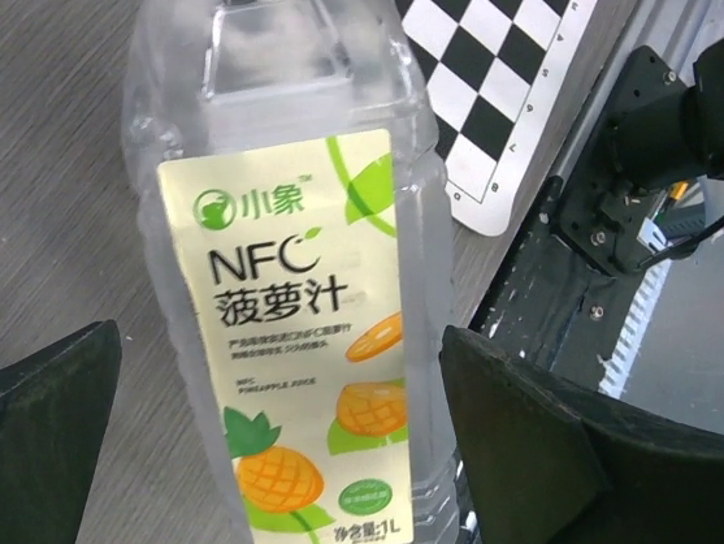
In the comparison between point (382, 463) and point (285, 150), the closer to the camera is point (285, 150).
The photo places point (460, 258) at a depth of 39.0 centimeters.
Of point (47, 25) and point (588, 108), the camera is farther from point (588, 108).
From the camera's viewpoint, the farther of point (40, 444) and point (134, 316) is point (134, 316).
